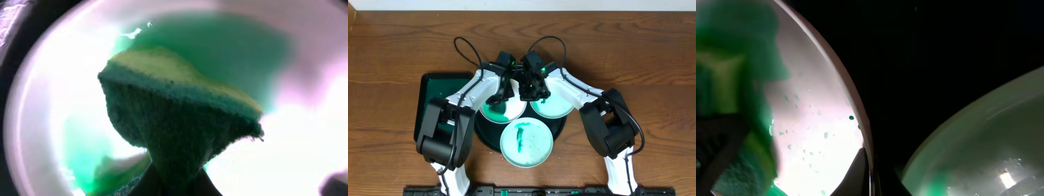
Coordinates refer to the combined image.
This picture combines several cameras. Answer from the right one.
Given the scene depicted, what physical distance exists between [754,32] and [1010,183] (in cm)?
15.6

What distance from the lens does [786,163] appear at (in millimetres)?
131

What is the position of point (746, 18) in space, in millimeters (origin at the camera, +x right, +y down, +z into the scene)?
(-70, -45, 100)

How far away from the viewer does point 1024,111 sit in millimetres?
72

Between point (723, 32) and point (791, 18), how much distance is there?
0.179 ft

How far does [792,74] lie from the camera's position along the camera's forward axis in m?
0.103

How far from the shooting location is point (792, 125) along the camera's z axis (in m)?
0.116

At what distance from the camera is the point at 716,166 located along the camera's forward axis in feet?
0.301

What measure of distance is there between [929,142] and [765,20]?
0.110 metres

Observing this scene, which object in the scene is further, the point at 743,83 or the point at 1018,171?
the point at 743,83

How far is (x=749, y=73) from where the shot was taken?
4.51 inches

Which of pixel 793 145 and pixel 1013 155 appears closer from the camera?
pixel 1013 155

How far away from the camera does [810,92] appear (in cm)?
10.3

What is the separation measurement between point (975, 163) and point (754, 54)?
13.9cm

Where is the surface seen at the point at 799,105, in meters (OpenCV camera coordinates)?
(-0.043, 0.005, 0.110)

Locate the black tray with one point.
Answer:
[924, 65]

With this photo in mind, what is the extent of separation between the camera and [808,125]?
0.366 ft
